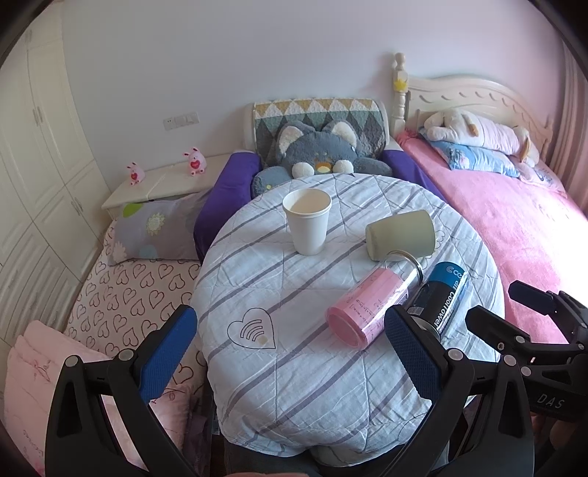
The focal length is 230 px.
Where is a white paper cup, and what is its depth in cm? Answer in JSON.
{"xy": [308, 219], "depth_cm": 31.8}
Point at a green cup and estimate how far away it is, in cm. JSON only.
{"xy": [401, 235], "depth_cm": 30.9}
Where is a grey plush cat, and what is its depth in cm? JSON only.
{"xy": [323, 152], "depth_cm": 94.5}
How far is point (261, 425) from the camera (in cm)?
22.0
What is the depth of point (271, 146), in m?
1.063
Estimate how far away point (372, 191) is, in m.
0.491
